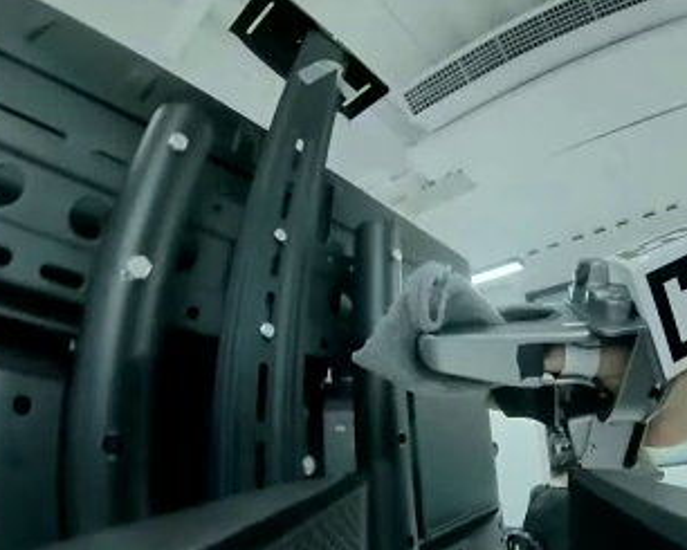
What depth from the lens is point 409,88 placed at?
1.48 meters

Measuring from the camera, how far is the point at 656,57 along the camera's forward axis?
91.2 centimetres

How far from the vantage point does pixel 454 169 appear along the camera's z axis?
182.4cm

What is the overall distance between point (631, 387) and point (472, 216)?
2.87 metres

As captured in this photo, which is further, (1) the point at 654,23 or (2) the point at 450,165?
(2) the point at 450,165

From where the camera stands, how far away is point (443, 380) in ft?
0.64

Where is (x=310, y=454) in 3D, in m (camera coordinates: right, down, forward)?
(-0.041, 0.180, 0.331)

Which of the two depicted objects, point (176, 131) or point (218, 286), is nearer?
point (176, 131)

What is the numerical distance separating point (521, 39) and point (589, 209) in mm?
2042

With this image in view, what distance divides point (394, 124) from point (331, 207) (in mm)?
1652

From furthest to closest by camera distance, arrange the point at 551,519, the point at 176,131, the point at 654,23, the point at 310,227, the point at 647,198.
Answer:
the point at 647,198 → the point at 551,519 → the point at 654,23 → the point at 310,227 → the point at 176,131

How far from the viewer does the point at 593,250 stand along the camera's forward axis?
2.85 m

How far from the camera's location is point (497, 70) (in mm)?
1231

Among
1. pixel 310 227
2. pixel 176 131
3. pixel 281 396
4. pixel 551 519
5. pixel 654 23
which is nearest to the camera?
pixel 176 131

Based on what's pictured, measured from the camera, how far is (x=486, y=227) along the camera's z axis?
2922 millimetres

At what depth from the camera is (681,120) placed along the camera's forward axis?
117.9cm

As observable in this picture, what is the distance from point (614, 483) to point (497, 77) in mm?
1617

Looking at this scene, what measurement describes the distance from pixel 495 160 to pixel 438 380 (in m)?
1.83

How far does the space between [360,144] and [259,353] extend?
6.717 feet

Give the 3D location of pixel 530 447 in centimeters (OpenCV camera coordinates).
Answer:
(181.8, 179.6, 282.5)

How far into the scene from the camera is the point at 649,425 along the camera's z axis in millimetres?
132

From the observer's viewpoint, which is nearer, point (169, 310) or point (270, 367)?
point (169, 310)

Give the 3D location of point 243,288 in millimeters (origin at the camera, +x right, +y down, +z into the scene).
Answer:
(-82, 10, 292)
